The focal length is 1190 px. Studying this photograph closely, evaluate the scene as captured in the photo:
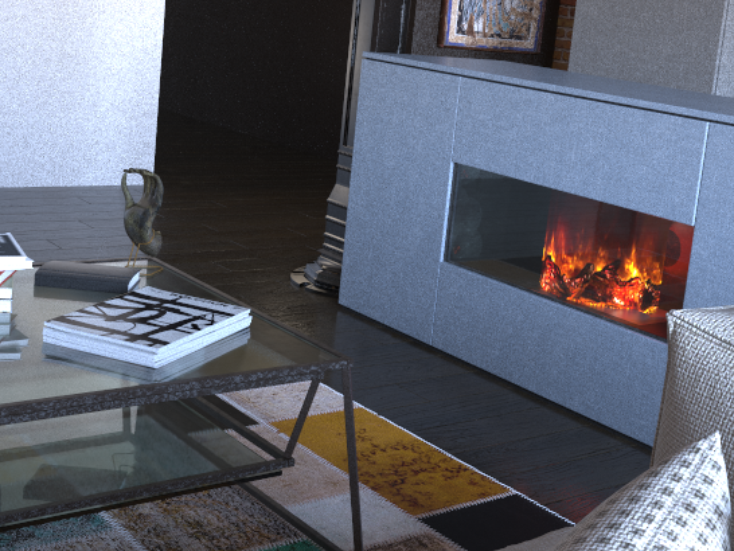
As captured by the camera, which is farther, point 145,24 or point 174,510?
point 145,24

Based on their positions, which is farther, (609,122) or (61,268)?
(609,122)

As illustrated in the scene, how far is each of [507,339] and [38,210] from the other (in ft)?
8.07

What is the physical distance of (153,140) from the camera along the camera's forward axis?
18.9 ft

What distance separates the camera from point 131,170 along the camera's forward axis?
2458 mm

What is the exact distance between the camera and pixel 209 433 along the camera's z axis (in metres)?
2.25

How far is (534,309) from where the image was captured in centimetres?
320

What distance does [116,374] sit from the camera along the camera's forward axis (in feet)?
6.18

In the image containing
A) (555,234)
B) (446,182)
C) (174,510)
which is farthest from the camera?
(446,182)

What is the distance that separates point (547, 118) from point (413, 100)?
0.57 m

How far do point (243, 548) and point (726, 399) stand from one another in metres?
1.04

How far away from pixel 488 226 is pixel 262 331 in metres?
1.31

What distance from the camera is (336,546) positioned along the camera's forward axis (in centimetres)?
221

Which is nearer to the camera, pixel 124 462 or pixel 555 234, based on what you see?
pixel 124 462

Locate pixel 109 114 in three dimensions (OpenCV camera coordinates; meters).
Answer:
(-1.20, -0.75, 5.58)

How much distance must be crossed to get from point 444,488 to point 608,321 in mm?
710

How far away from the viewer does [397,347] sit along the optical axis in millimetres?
3567

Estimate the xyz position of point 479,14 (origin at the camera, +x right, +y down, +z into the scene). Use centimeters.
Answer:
(64, -149, 668)

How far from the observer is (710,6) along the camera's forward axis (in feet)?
17.7

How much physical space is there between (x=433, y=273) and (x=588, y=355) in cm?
64

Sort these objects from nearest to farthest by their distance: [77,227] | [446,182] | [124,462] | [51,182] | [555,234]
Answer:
[124,462], [555,234], [446,182], [77,227], [51,182]

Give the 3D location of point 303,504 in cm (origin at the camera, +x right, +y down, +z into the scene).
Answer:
(-13, 46, 243)

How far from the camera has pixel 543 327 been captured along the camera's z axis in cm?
318
